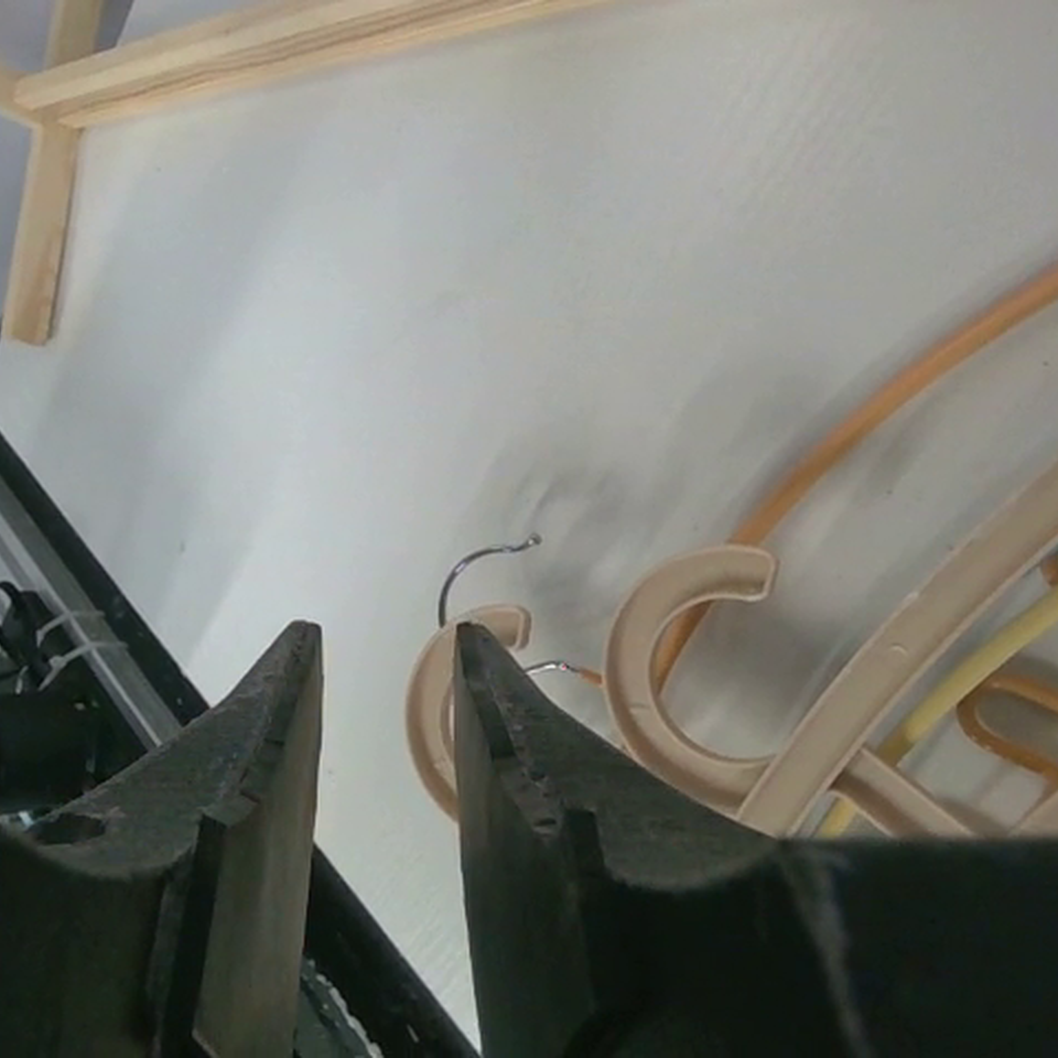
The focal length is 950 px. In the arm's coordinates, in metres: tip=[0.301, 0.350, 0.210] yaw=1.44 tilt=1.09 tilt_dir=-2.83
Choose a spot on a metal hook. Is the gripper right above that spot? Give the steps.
Metal hook: pixel (503, 549)
Going straight down, the gripper lands at: (784, 603)
Gap right in the image ≈ -0.106 m
Gap up in the image ≈ 0.018 m
Image right, in the arm's axes = (cos(yaw), sin(yaw)) = (cos(1.44), sin(1.44)) = (0.130, 0.991)
Image up, in the arm's axes = (-sin(yaw), cos(yaw)) = (-0.991, 0.130)
Move = gap right × image right + gap up × image up = -0.106 × (0.130, 0.991) + 0.018 × (-0.991, 0.130) = (-0.032, -0.103) m
New position = tip + move = (0.301, 0.350) + (-0.032, -0.103) = (0.269, 0.247) m
Length of the move = √((-0.032)² + (-0.103)²) = 0.108 m
Lined up (within 0.02 m)? 0.108 ≥ 0.02, so no
